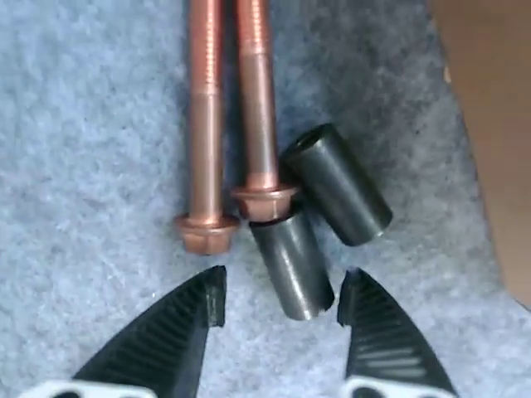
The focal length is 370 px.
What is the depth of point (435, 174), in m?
0.122
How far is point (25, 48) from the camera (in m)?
0.102
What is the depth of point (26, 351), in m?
0.131
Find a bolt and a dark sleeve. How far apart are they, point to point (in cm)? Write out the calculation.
Bolt: at (258, 109), depth ≈ 10.3 cm
Dark sleeve: at (292, 264), depth ≈ 10.9 cm
Gap across the image ≈ 4.5 cm
Depth gap = 10.9 - 10.3 = 0.6 cm
Straight-line distance = √(gap across the image² + depth gap²) = √(4.5² + 0.6²) = 4.5 cm
